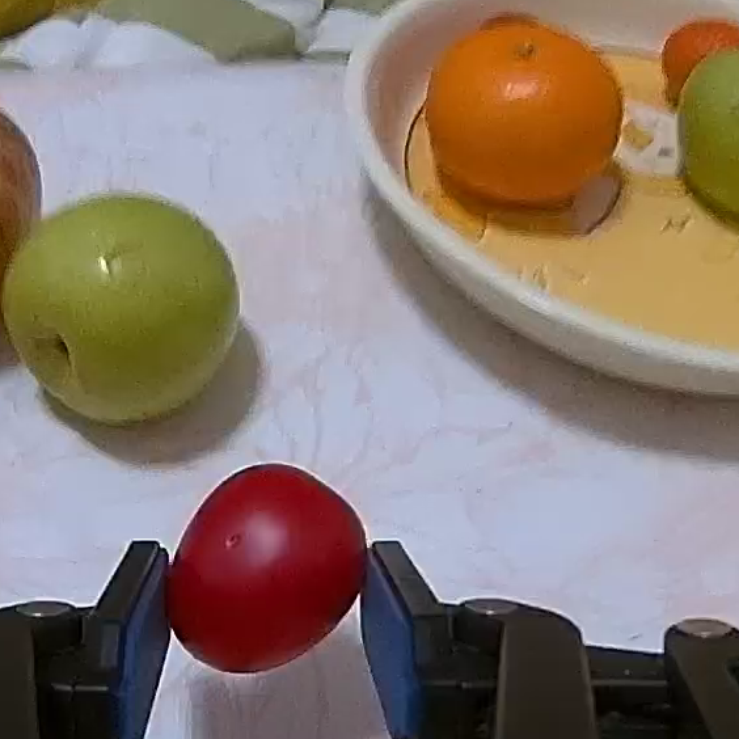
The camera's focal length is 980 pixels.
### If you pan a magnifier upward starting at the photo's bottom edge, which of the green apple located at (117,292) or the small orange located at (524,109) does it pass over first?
The green apple.

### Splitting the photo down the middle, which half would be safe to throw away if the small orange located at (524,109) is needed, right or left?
Left.

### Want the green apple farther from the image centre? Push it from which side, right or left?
Right.

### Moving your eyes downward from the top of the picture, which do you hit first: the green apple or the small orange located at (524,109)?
The small orange.

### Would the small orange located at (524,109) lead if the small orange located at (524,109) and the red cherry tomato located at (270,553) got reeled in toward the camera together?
No.

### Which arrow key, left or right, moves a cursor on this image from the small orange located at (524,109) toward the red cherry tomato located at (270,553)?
Left.

